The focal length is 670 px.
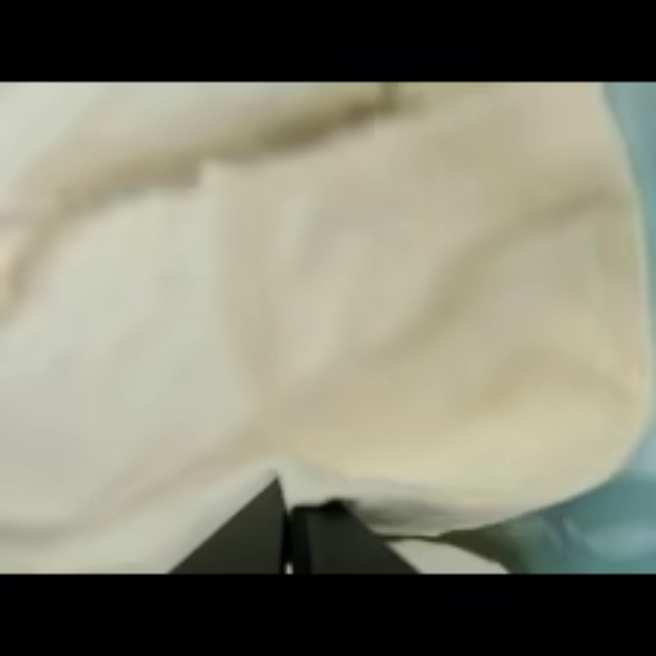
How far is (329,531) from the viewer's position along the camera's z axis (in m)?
0.152

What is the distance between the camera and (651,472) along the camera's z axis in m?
0.202

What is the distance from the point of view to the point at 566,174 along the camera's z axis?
19.1 cm
